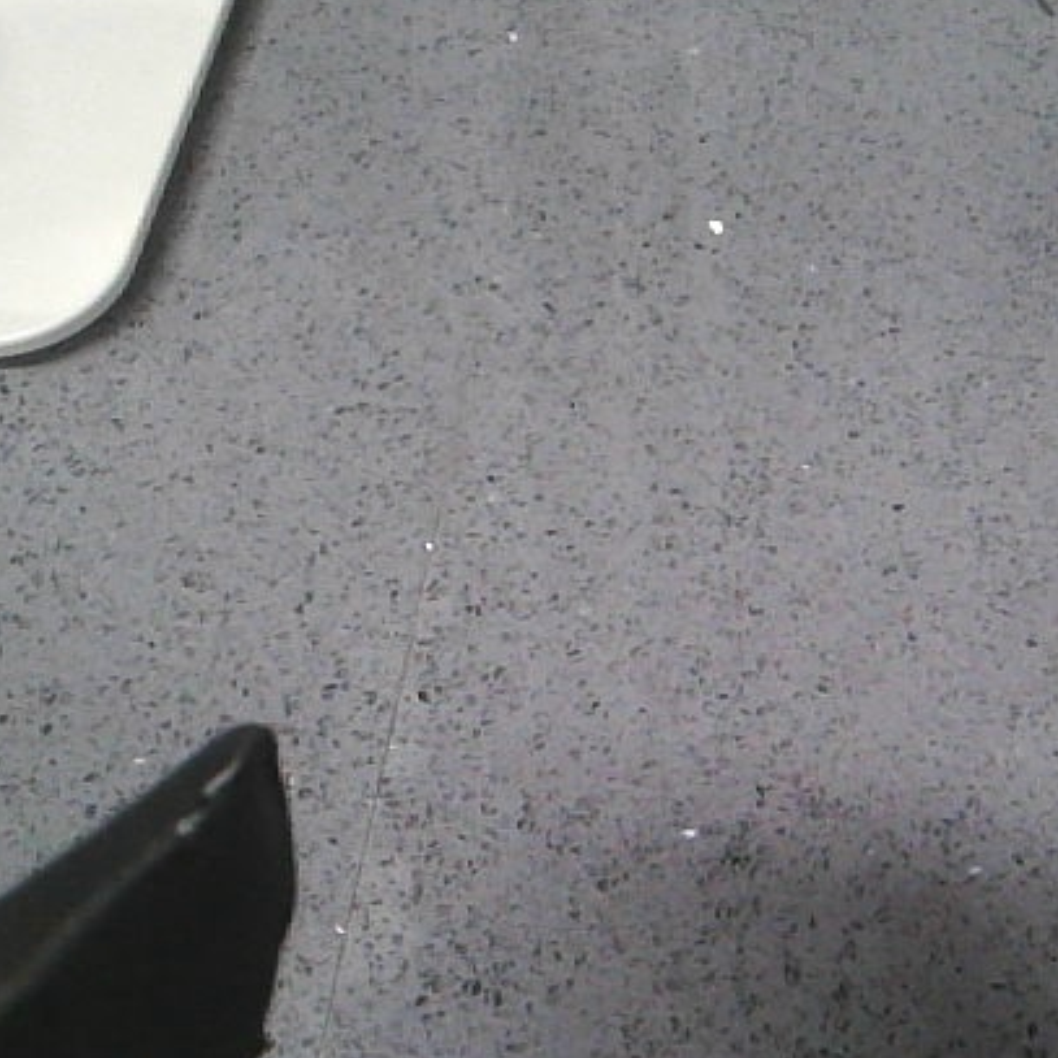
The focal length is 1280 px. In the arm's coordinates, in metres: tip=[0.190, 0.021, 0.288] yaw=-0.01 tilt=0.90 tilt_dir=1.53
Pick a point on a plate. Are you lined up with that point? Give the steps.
Plate: pixel (19, 97)
Spot straight below the gripper: (691, 1050)
Error right in the picture ≈ -0.197 m
Error up in the picture ≈ 0.257 m
Picture right, in the arm's axes = (cos(yaw), sin(yaw)) = (cos(-0.01), sin(-0.01)) = (1.000, -0.010)
Picture up, in the arm's axes = (-sin(yaw), cos(yaw)) = (0.010, 1.000)
Move = error right * picture right + error up * picture up = -0.197 * (1.000, -0.010) + 0.257 * (0.010, 1.000) = (-0.194, 0.259) m
New position = tip + move = (0.190, 0.021) + (-0.194, 0.259) = (-0.004, 0.280) m
Distance to move = sqrt((-0.194)^2 + 0.259^2) = 0.324 m
Lined up (within 0.02 m)? 0.324 >= 0.02, so no
